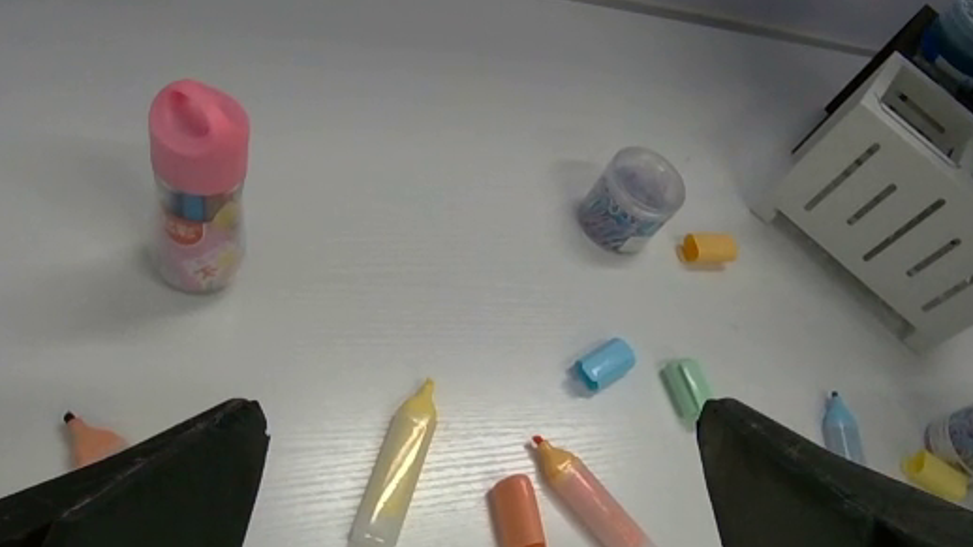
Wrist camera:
Is the pink-capped bottle located at (196,123) on the left or right of the gripper as seen in the photo?
Options: left | right
left
Find the left/right offset of the blue cap located at (609,359) relative to the tips of the gripper.
Options: right: 7 centimeters | left: 7 centimeters
right: 7 centimeters
What lateral offset separates the orange-yellow cap located at (513,500) from the gripper's fingertips?
Right: 1 centimeter.
Relative to my fingertips, how far to the side is the green cap located at (684,378)?
Options: left: 12 centimeters | right: 12 centimeters
right: 12 centimeters
